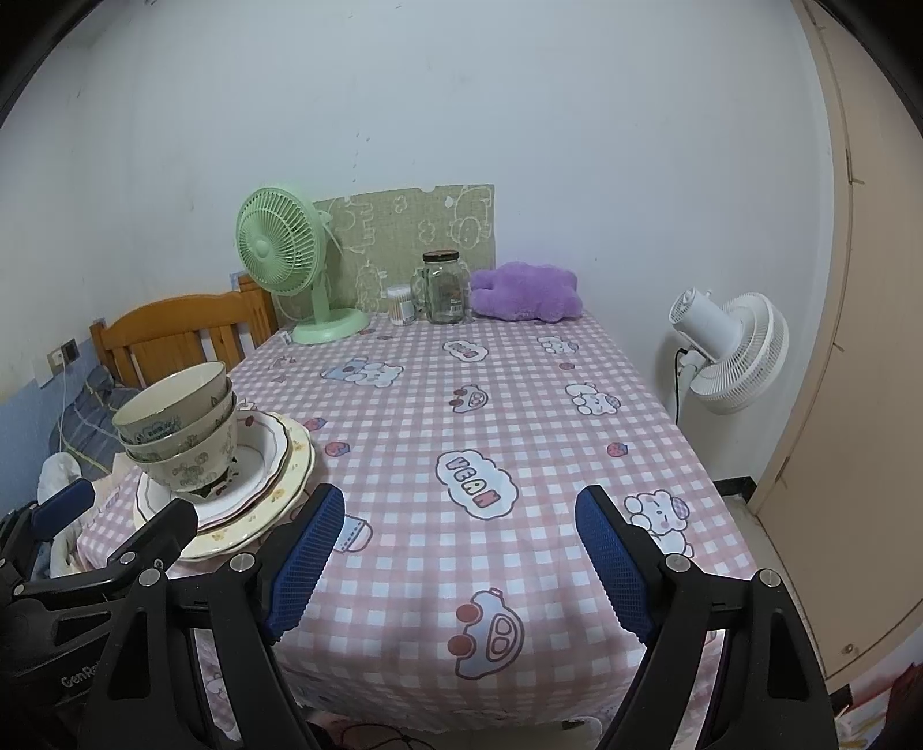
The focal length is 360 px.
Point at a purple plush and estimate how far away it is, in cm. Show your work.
Location: (517, 290)
Endpoints: (471, 290), (576, 293)
Span in the image = sqrt((576 - 471)^2 + (293 - 290)^2) = 105 px
True span: about 21.3 cm
Depth = focal length * true span / span in the image = 360 * 21.3 / 105 = 73.0 cm
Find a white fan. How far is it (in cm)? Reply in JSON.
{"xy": [735, 357], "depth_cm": 54.8}
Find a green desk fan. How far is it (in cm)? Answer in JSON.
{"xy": [283, 232], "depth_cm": 49.9}
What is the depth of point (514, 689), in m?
0.156
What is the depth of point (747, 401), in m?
0.522
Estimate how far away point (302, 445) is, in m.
0.309
